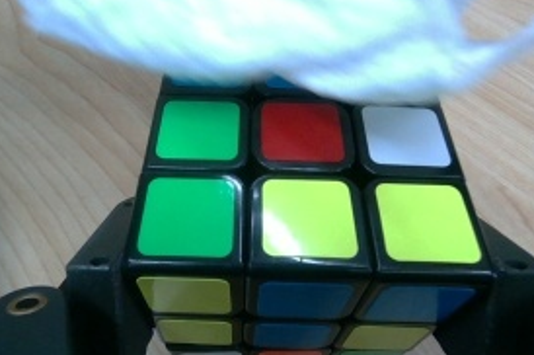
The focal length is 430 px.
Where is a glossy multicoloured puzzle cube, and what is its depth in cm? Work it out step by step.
Pixel: (308, 252)
Opposite edges: (133, 224), (478, 224)
Size in the image = 478 − 133 = 345 px
True size ≈ 5.1 cm
Depth = focal length × true size / size in the image = 430 × 5.1 / 345 = 6.4 cm
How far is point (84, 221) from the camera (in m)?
0.15
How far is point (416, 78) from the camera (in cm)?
6.8
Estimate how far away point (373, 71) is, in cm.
6.8
